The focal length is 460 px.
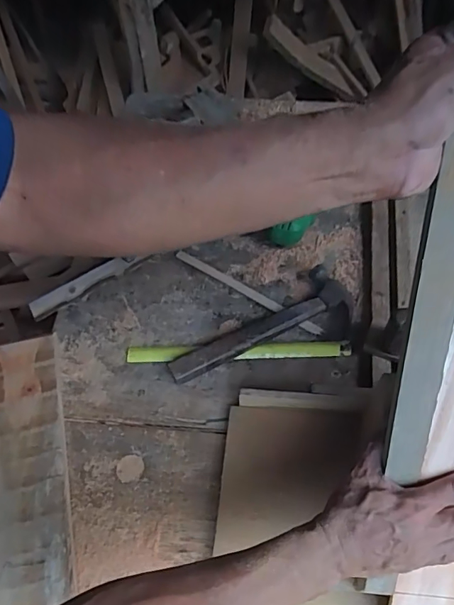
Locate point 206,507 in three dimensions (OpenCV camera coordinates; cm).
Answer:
(-2.5, 24.6, 49.7)

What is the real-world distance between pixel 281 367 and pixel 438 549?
0.313 m

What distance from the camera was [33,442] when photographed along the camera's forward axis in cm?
55.2

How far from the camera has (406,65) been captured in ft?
0.967

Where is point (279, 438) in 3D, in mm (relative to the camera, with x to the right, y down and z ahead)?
(63, 171, 524)

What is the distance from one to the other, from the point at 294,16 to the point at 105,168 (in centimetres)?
191.5

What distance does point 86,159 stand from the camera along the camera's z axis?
1.040ft

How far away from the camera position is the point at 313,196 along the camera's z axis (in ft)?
1.046

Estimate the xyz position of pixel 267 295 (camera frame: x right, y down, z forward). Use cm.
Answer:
(6.0, 0.5, 67.5)

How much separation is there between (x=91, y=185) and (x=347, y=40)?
1941mm

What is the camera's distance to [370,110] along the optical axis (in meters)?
0.295

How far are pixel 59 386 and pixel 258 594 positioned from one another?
41.6cm

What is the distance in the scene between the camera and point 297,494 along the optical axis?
479mm

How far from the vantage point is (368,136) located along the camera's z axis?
0.974 feet

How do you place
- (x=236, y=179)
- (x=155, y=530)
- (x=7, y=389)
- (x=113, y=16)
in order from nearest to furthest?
(x=236, y=179), (x=155, y=530), (x=7, y=389), (x=113, y=16)

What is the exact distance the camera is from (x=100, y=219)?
1.042 ft

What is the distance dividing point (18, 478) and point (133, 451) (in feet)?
0.453

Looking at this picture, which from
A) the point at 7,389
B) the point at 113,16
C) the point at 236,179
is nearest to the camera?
the point at 236,179

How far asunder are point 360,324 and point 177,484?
0.318 meters

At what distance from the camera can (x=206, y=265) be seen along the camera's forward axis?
0.716 meters

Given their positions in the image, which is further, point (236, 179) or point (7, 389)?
point (7, 389)

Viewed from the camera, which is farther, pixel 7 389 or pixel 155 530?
pixel 7 389
